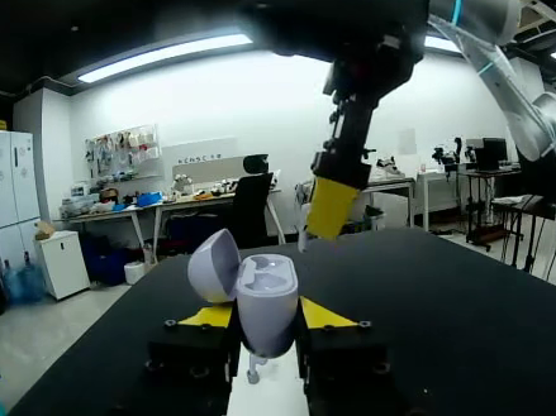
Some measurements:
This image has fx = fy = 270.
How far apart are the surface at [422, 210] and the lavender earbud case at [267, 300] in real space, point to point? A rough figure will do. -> That's roughly 3.45 m.
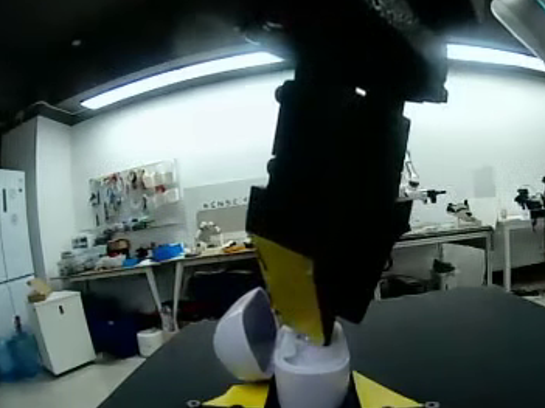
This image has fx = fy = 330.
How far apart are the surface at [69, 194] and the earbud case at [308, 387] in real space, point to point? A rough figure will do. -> That's roughly 4.12 m.
